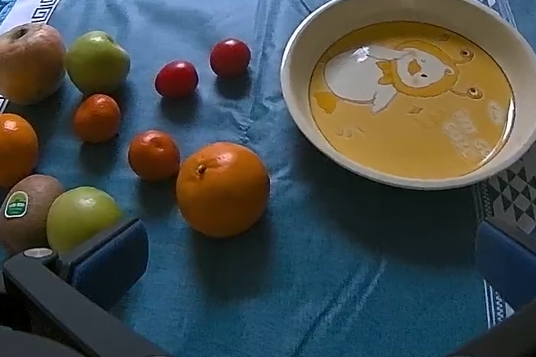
Operator: Would pulling the apple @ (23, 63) toward the orange @ (222, 188) mean dragging it to the right in the image?
1. no
2. yes
Robot: 2
Operator: Were the wrist camera rolled upside down about its lens axis, would the apple show up to the right or left of the orange @ (222, 188)?
1. right
2. left
Robot: 1
Operator: If the screen darkens row by row starting at the top, which of the apple or the orange @ (222, 188) goes dark first?
1. the apple
2. the orange
Robot: 1
